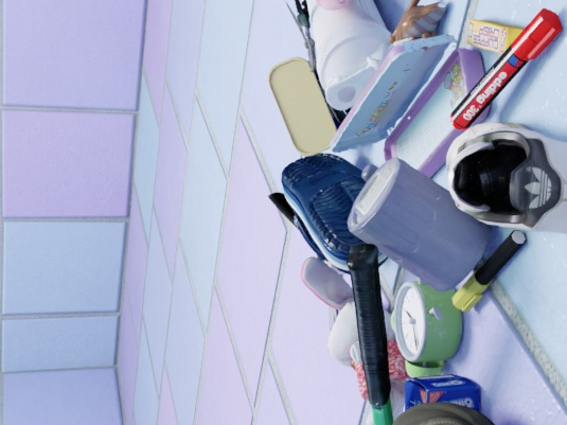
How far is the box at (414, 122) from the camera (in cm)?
96.8
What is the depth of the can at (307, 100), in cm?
119.9
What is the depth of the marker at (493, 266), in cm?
87.3
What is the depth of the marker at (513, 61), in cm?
82.5
